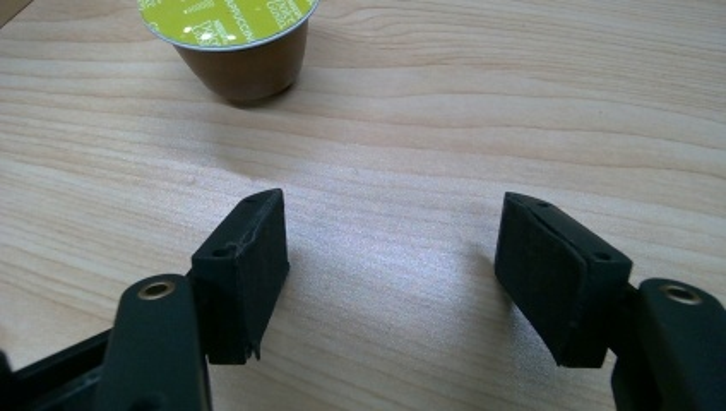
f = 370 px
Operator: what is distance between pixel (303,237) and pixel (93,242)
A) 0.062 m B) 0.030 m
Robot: A)
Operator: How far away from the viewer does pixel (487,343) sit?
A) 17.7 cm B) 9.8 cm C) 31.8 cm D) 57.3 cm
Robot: B)
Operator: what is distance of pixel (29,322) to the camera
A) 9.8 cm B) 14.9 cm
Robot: A)
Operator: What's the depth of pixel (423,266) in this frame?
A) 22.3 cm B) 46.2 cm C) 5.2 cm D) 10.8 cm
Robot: D)
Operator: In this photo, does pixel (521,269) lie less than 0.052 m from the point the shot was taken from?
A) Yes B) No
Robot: B)
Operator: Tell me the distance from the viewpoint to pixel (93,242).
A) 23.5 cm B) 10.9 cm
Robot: B)
